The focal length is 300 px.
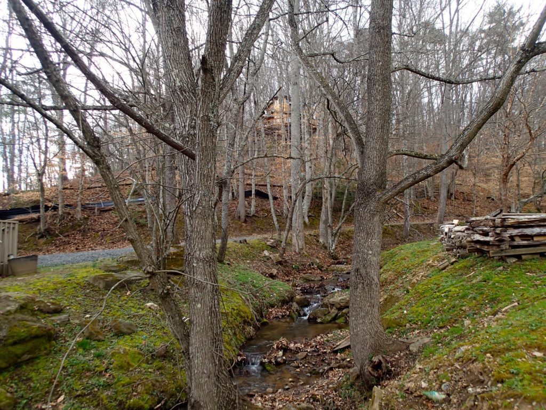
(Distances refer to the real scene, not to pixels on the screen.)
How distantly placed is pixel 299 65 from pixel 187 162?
41.8ft

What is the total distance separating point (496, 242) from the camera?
623 cm

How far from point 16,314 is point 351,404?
16.1 ft

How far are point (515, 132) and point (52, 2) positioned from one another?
511 inches

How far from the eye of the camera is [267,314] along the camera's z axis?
852 cm

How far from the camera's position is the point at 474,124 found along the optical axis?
403 centimetres

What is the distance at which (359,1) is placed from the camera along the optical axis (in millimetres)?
5938

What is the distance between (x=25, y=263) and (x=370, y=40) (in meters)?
8.55

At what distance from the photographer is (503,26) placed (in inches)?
477

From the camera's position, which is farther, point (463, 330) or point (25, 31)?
point (463, 330)

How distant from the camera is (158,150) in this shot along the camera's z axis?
6590 millimetres

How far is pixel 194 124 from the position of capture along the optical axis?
3268mm

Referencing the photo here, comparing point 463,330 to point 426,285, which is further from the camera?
point 426,285

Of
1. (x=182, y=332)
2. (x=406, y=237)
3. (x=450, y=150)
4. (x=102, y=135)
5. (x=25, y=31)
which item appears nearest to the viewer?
(x=25, y=31)

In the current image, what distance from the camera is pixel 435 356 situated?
4.13m

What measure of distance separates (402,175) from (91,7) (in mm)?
20667

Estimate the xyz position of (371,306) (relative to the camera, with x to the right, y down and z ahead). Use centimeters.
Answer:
(149, 153, 455)

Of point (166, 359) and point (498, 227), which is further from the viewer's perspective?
point (498, 227)

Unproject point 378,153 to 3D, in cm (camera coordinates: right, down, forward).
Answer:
(161, -79, 457)

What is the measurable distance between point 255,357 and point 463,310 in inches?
159

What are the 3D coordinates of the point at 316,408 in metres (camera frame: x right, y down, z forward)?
(0.64, 2.95, 4.36)

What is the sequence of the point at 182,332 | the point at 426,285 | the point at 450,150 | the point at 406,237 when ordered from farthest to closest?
the point at 406,237
the point at 426,285
the point at 450,150
the point at 182,332

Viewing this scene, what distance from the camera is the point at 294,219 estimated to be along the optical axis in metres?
14.7
